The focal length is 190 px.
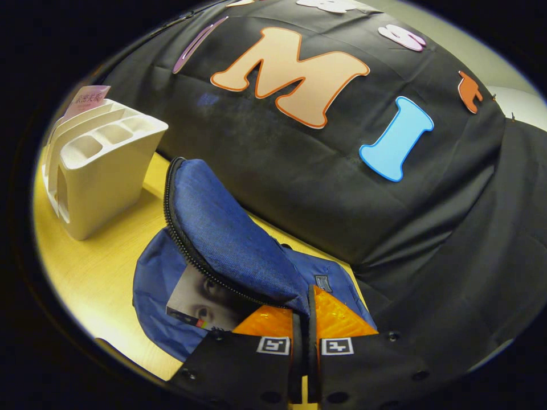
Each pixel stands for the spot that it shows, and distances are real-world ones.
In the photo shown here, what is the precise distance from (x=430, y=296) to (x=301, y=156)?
0.759 meters

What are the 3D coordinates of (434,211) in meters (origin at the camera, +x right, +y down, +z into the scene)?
(0.552, 0.022, 0.452)

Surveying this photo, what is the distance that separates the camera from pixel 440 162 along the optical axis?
39.4cm

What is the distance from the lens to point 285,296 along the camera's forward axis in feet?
0.324

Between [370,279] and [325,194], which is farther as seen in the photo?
[370,279]

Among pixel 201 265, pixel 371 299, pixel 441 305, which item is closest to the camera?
pixel 201 265

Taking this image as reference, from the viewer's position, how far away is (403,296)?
0.532 metres

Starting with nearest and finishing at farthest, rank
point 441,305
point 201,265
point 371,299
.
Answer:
point 201,265 → point 441,305 → point 371,299

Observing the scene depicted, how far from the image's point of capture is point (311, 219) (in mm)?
523

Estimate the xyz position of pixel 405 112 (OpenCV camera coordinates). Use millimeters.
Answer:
(368, -321, 364)

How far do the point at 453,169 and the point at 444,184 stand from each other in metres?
0.080

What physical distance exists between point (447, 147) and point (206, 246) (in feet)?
2.341

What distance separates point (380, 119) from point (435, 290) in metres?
0.737

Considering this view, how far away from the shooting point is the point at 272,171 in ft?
1.612

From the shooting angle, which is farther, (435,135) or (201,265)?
(435,135)

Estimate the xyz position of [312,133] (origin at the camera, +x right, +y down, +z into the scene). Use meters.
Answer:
(0.094, -0.212, 0.435)

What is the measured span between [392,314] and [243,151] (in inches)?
35.72

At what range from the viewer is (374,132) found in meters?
0.405

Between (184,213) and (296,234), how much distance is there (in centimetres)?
48.0

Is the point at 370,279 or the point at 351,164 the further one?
the point at 370,279

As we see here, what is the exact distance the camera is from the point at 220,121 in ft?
1.508

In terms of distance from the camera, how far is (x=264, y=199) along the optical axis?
52.7cm

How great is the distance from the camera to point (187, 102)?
43.6cm
